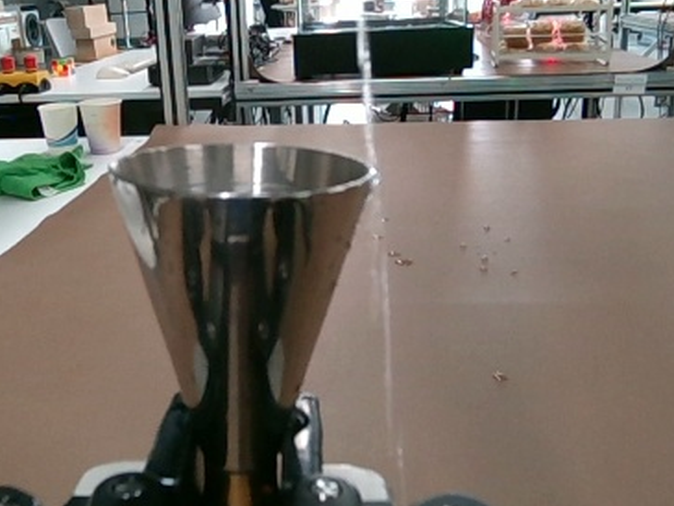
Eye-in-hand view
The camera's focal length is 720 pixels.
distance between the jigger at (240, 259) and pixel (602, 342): 19.1 in
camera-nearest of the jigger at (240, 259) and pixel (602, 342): The jigger at (240, 259)
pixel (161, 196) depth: 4.4 in
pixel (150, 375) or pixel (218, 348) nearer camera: Pixel (218, 348)
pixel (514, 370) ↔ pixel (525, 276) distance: 6.6 in
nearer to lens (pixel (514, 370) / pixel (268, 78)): Pixel (514, 370)
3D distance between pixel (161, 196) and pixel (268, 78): 75.5 in
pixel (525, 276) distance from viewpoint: 26.0 in
